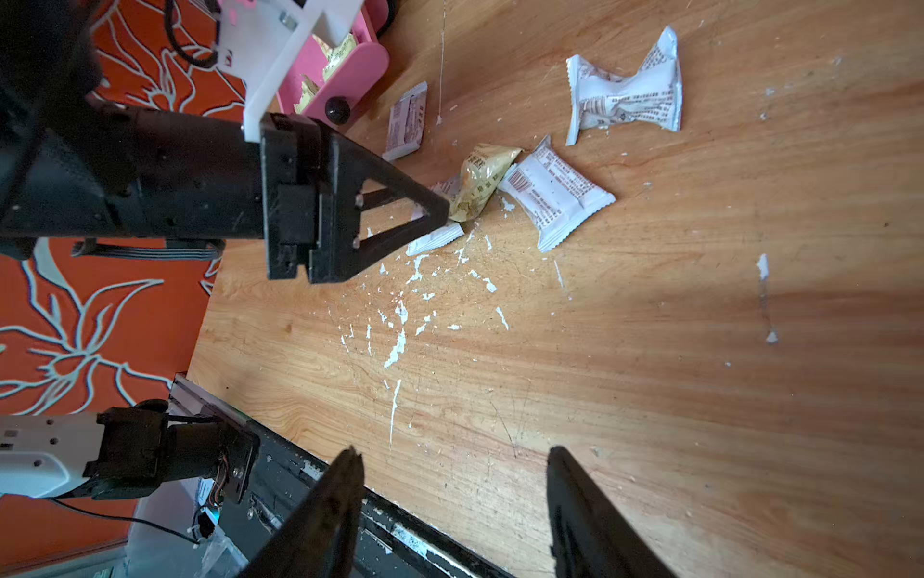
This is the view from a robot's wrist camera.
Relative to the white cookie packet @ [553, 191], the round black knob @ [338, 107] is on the left in the image.
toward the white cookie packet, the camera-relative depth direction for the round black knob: closer
